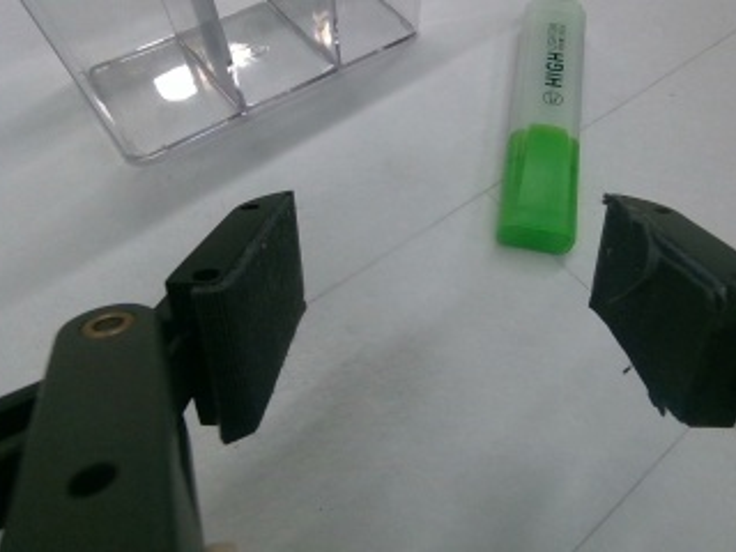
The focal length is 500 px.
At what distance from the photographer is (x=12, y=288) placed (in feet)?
0.509

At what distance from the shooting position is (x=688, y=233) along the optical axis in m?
0.084

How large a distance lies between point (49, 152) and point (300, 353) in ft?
0.388

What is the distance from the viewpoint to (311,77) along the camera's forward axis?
19.7 cm

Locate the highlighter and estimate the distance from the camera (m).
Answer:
(543, 139), 0.159 m

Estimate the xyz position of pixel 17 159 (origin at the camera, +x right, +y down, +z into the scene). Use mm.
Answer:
(-118, -40, 181)

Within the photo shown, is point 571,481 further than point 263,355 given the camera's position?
Yes

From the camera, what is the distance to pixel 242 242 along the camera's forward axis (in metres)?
0.090

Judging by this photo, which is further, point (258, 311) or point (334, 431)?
point (334, 431)

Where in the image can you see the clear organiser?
(215, 70)

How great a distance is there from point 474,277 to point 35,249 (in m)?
0.134

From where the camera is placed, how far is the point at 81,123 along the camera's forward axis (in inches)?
7.44

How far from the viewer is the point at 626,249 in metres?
0.095

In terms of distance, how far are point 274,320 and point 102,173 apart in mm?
115

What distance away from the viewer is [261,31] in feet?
0.694

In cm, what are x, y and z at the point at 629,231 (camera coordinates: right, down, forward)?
(5.2, -0.9, 9.4)

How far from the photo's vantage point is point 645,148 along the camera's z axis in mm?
171

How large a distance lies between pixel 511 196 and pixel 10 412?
0.428 feet

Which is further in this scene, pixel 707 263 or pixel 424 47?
pixel 424 47
